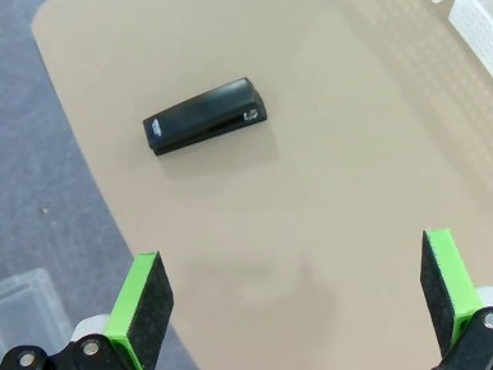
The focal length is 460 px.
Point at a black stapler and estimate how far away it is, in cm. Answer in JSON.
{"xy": [233, 107], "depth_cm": 42.6}
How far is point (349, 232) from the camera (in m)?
0.434
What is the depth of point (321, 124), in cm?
46.8
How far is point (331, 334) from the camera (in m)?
0.405
